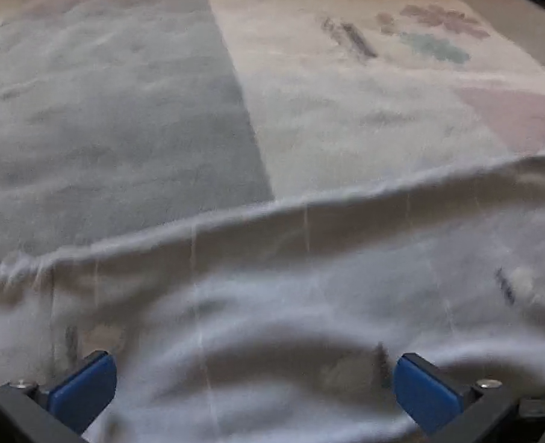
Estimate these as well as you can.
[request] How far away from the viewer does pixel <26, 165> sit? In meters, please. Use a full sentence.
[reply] Pixel <26, 165> has a depth from the camera of 0.231 m.
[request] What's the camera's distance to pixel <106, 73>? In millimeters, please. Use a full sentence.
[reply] The camera sees pixel <106, 73> at a depth of 305 mm.
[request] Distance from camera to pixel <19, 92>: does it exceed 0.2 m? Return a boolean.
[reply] true
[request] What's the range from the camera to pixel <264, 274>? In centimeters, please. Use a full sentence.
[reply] The distance between the lens and pixel <264, 274> is 18.3 cm.
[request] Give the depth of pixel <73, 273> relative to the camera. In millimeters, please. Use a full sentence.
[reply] From the viewpoint of this photo, pixel <73, 273> is 168 mm away.
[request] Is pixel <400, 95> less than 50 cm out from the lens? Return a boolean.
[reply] true
